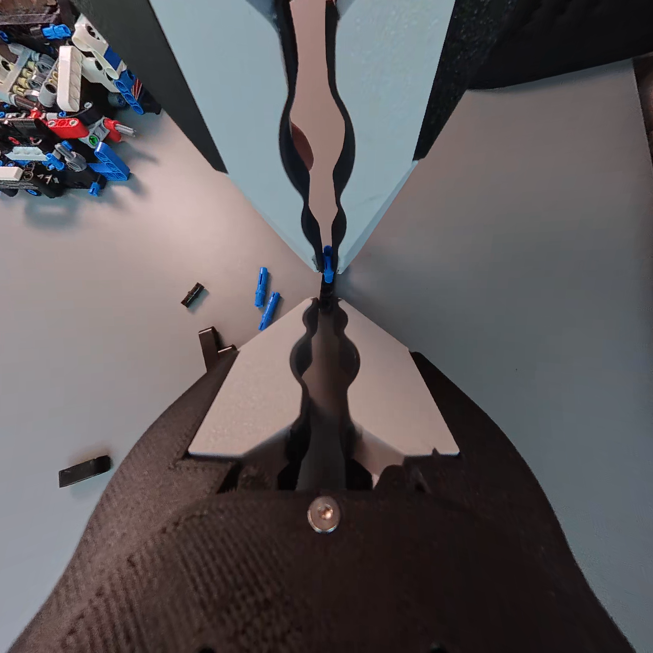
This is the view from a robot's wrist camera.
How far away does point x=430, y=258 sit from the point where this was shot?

Estimated at 16.0 cm.

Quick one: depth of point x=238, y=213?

The depth is 18.2 cm.

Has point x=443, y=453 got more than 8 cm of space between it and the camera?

Nope

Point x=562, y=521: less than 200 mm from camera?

Yep

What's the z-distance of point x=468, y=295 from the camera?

Point x=468, y=295 sits about 15.2 cm away.

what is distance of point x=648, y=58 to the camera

The camera is 19.2 cm from point x=648, y=58.

